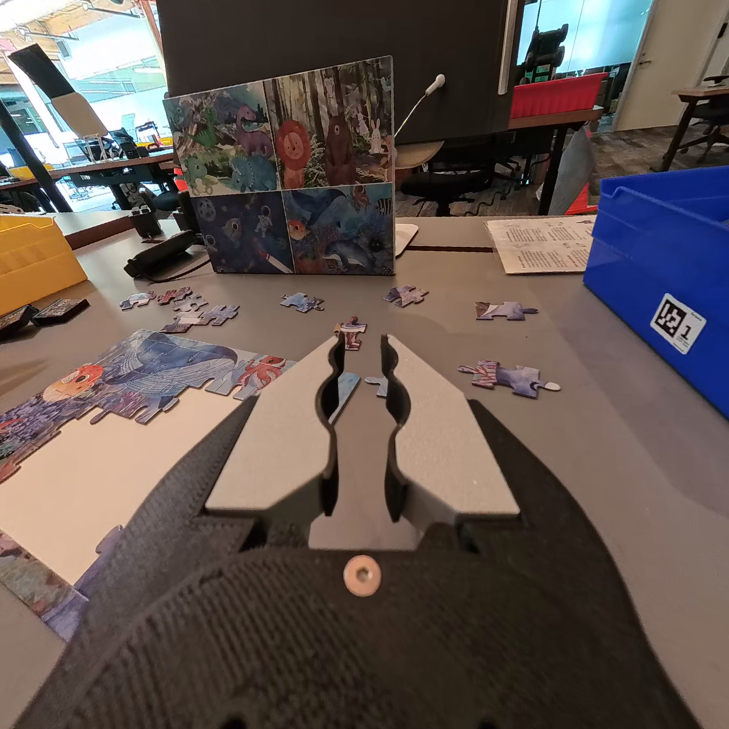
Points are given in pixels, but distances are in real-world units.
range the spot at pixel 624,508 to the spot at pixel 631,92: 7785 millimetres
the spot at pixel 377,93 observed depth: 324 millimetres
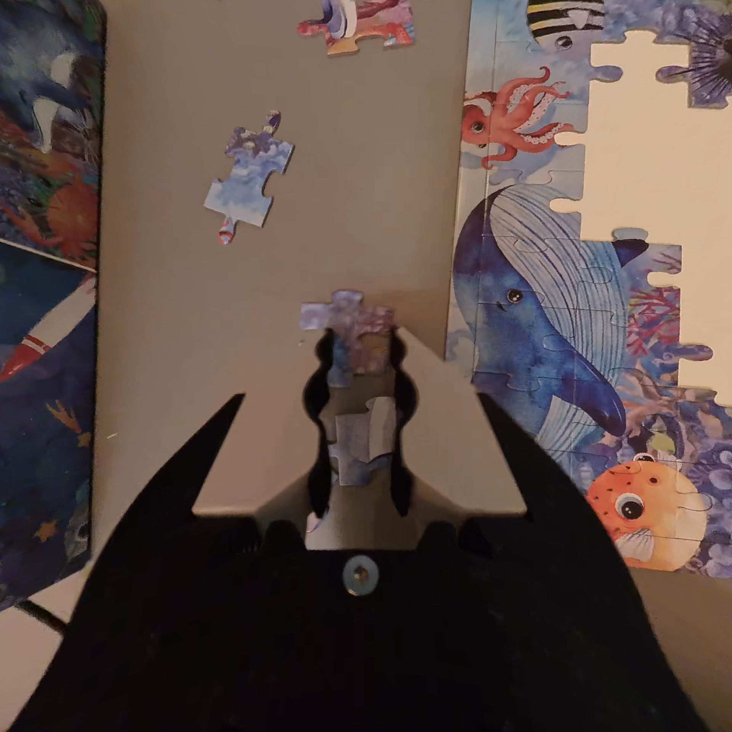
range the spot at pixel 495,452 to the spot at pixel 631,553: 127 millimetres
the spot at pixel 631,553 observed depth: 140 millimetres
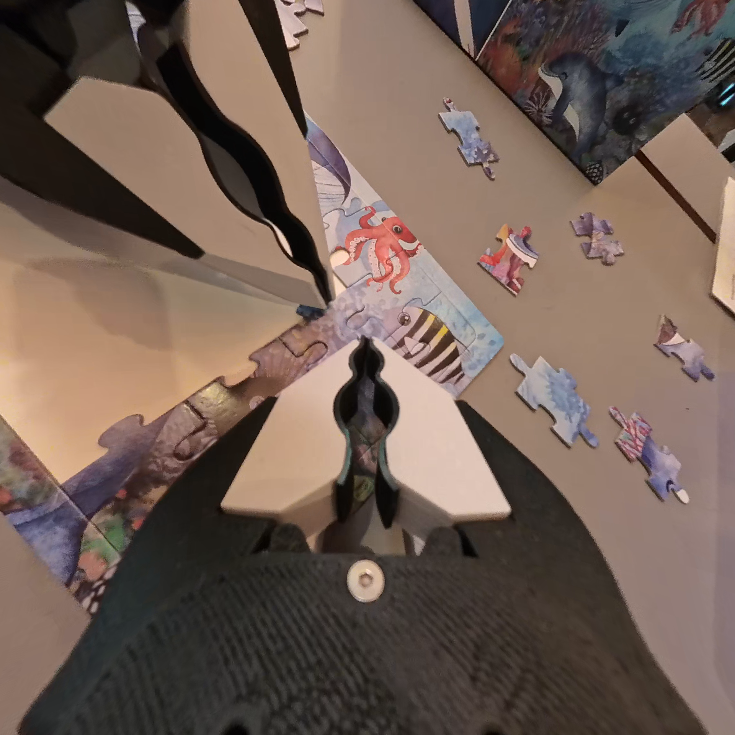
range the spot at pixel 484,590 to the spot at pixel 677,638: 223 millimetres
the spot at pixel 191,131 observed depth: 86 millimetres
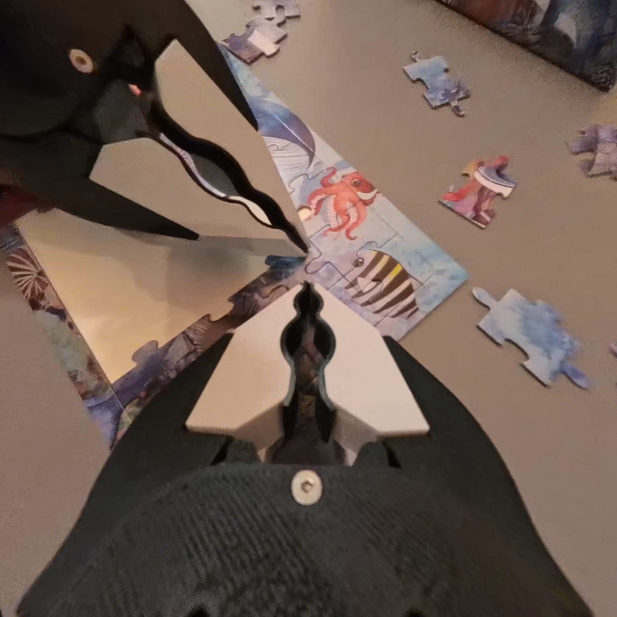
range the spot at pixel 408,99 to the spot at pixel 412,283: 153 millimetres
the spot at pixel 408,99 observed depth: 200 millimetres
